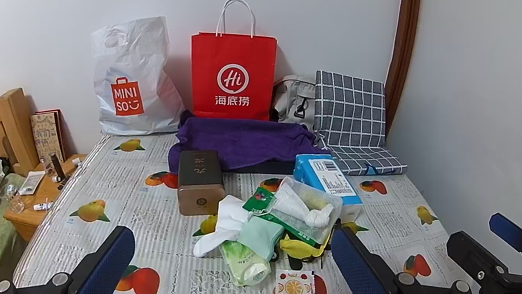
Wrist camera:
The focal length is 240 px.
- the brown box span across: 7cm
- closer to viewer the brown box vs the white plastic bag: The brown box
- the grey checked cushion camera distance: 62cm
